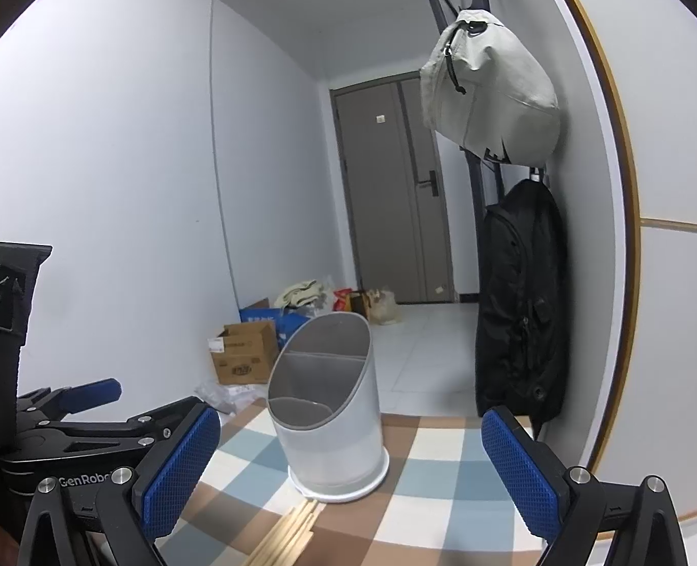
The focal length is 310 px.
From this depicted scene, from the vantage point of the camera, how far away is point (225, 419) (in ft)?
3.556

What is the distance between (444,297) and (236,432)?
92.38 inches

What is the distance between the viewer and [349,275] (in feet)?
9.051

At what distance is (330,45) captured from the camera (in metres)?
2.376

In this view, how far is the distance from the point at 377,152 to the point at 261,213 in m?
1.280

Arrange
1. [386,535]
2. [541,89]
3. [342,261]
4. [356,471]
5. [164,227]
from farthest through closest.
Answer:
[342,261] → [164,227] → [541,89] → [356,471] → [386,535]

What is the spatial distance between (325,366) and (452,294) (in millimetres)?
2373

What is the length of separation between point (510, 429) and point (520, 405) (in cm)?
43.0

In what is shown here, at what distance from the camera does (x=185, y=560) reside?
0.177 m

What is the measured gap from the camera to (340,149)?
2.582 metres

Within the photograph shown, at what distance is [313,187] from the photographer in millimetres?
2299

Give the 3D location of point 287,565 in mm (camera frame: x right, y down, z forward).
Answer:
(-55, 239, 184)

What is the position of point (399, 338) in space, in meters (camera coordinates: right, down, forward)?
(0.307, 0.334, 1.863)

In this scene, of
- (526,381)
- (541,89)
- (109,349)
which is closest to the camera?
(541,89)

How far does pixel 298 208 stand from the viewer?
2092 mm

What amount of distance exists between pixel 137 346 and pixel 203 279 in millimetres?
438

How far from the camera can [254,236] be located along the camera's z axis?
1644 mm

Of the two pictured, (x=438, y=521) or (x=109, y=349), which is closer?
(x=438, y=521)

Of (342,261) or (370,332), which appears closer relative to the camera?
(370,332)

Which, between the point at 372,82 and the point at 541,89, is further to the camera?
the point at 372,82

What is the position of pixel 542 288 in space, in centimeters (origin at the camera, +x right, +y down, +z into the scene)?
(29.2, 0.1, 41.0)

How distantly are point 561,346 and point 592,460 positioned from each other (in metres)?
0.193

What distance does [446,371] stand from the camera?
1.364m
